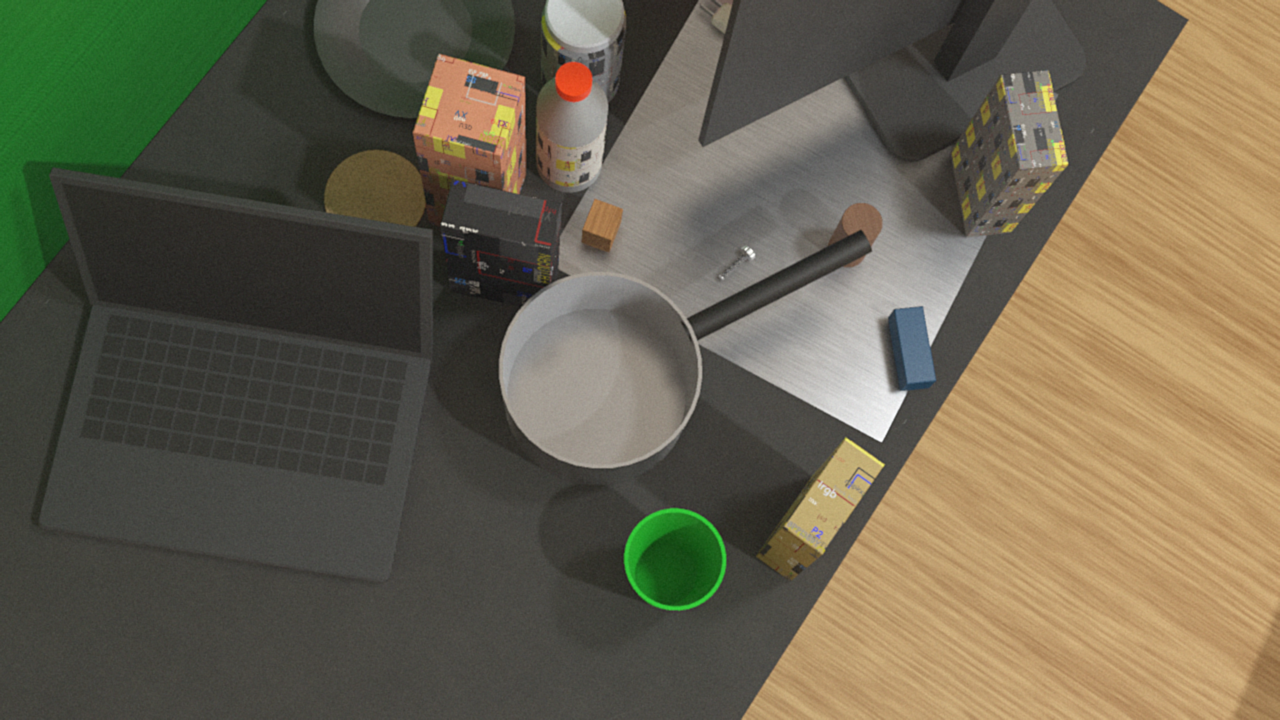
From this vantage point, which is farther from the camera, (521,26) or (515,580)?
(521,26)

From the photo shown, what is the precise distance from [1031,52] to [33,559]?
3.335 ft

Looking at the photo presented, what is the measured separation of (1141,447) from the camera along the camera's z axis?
7.860 feet

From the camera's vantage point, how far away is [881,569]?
7.631ft

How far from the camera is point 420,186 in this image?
151.0 cm

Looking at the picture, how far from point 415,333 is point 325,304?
8.0 centimetres

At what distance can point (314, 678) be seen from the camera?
1396 millimetres

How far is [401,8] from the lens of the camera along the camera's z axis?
5.099 ft

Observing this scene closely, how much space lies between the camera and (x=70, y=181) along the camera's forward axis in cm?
130.2

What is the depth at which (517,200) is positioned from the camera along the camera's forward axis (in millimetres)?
1328

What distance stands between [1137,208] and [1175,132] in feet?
0.468

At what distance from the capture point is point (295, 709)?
138.9cm

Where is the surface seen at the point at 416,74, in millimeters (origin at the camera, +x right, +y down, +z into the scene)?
(-208, -265, 1538)

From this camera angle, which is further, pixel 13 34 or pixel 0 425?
pixel 0 425

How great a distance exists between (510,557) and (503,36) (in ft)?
1.594

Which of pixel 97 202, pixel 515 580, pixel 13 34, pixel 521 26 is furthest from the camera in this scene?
pixel 521 26

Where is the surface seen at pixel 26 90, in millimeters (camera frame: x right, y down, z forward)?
(-470, -207, 1268)
